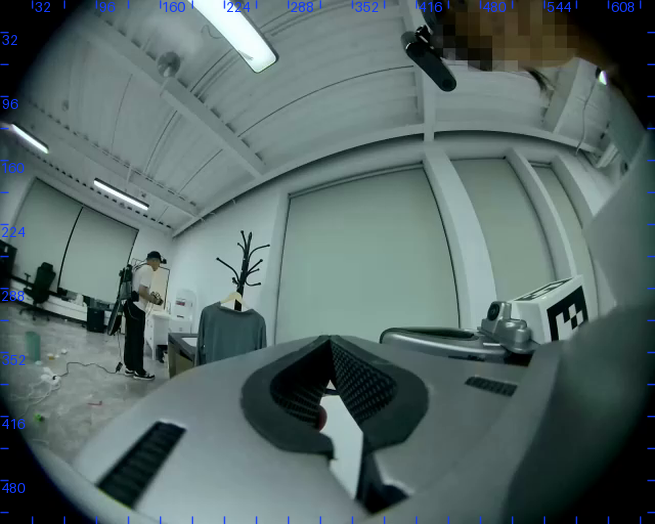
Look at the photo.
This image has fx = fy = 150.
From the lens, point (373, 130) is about 4.0 ft away.
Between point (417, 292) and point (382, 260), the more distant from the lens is point (382, 260).
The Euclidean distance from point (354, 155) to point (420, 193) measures 2.6 ft.
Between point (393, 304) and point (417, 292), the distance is 0.7 ft.
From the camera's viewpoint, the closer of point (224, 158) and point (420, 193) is point (420, 193).
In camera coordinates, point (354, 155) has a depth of 4.8 ft.
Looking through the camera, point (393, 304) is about 3.7 ft away.
